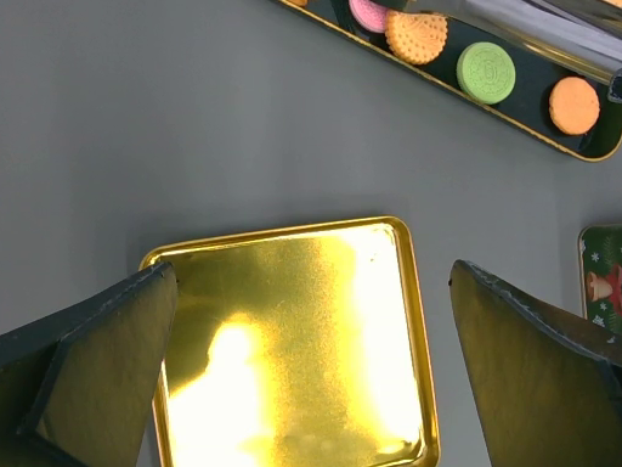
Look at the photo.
How much distance separates the camera from the empty gold tin at <292, 359>? A rough figure will do.
Answer: It's roughly 31 centimetres from the lens.
What's the distance to the point at <156, 39> from the camera position? A rough figure will do.
Answer: Estimated at 29 centimetres.
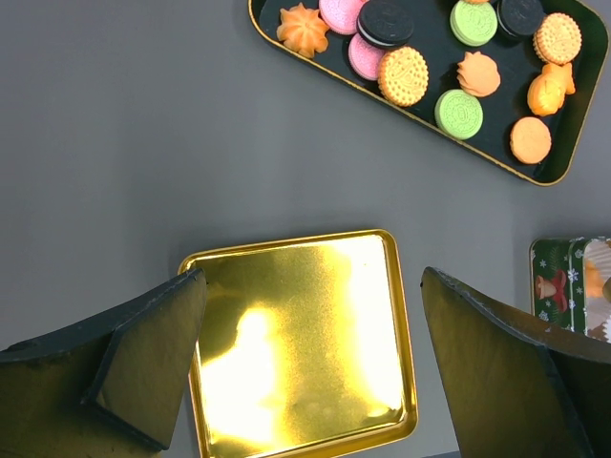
How much distance separates the camera from the gold lid at <296, 343>? A rough figure will do.
Answer: It's roughly 30 centimetres from the lens.
What's the distance to the cookies at <420, 76> from the camera position? A rough figure will do.
Answer: Estimated at 31 centimetres.
